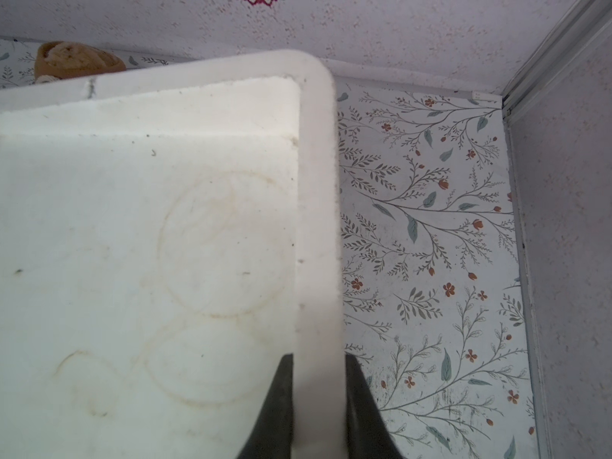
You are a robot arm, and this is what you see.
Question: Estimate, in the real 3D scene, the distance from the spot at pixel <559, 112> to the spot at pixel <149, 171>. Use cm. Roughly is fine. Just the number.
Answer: 54

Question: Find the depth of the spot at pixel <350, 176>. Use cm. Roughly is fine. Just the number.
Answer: 40

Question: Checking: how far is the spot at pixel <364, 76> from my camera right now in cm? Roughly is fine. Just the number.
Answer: 47

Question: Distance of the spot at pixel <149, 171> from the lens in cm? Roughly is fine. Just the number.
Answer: 14

